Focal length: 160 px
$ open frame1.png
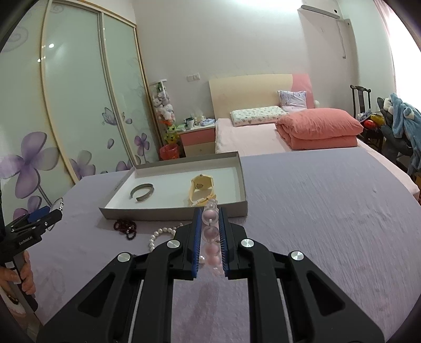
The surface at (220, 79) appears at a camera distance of 1.9 metres.
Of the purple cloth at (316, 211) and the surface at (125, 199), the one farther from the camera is the surface at (125, 199).
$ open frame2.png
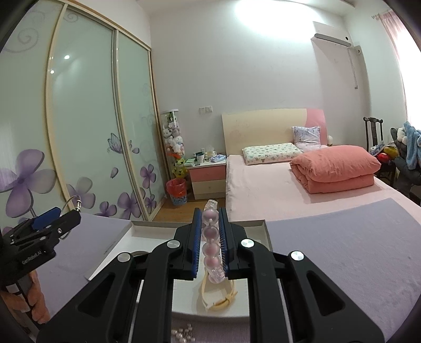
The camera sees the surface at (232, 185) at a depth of 1.3 metres.
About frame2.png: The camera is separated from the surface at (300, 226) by 0.3 metres.
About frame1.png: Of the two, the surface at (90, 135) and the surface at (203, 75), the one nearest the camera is the surface at (90, 135).
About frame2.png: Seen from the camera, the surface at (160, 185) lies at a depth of 2.1 metres.
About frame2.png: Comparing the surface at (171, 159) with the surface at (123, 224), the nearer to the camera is the surface at (123, 224).
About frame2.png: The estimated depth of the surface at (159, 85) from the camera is 2.0 metres.
